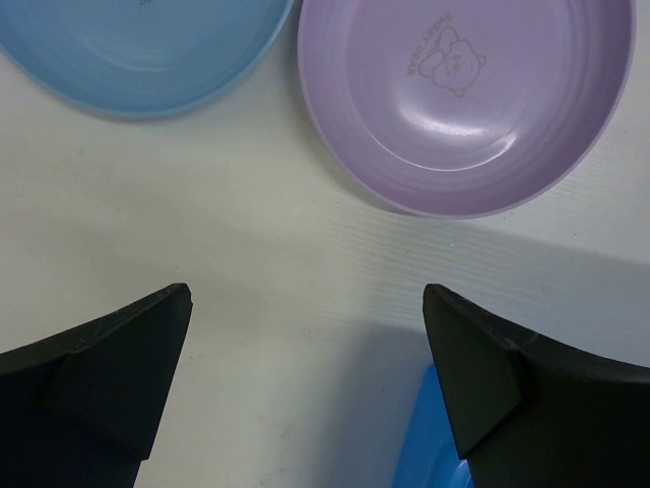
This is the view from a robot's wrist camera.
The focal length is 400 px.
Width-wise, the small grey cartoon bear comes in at 3.4 cm.
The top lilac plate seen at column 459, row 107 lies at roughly 26.0 cm from the camera.
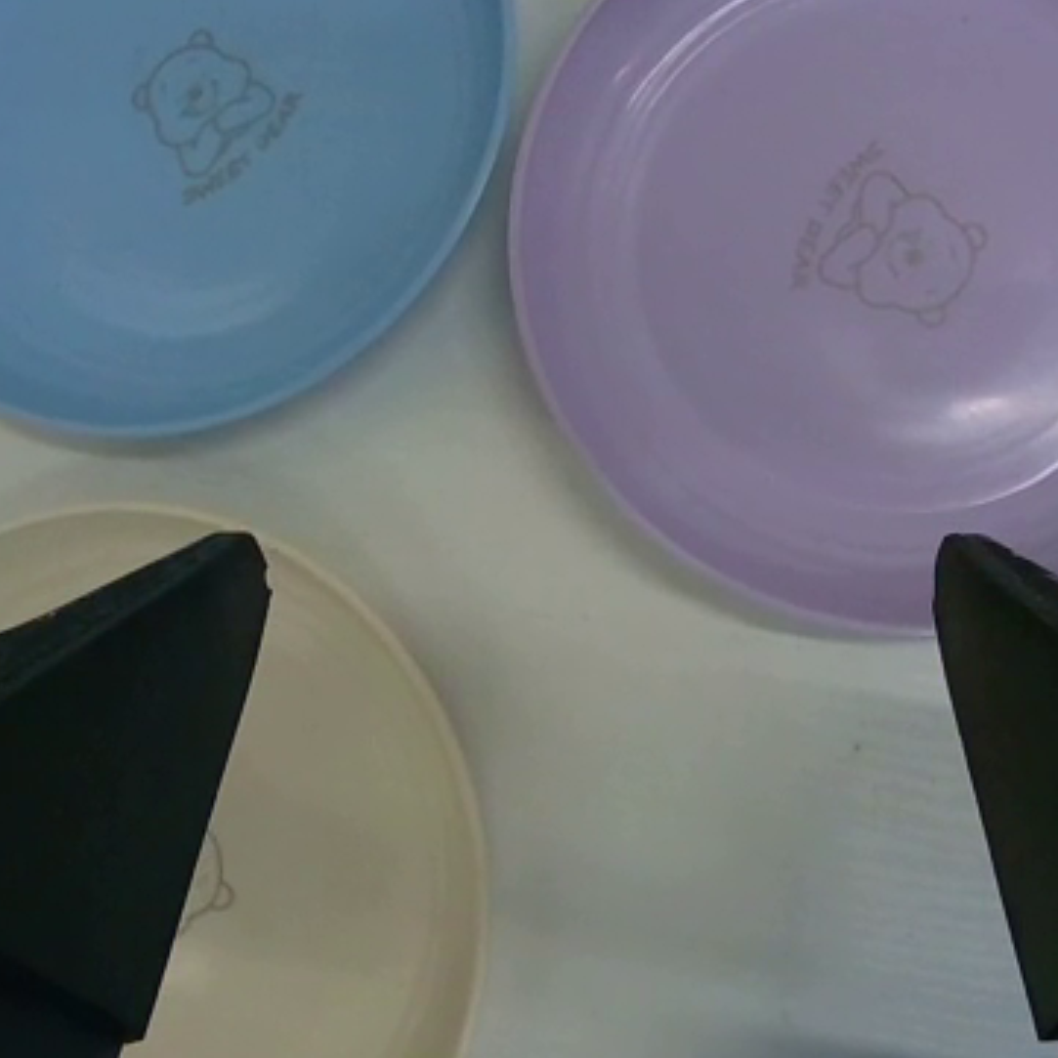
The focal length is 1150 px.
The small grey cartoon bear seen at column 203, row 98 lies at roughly 32.7 cm from the camera.
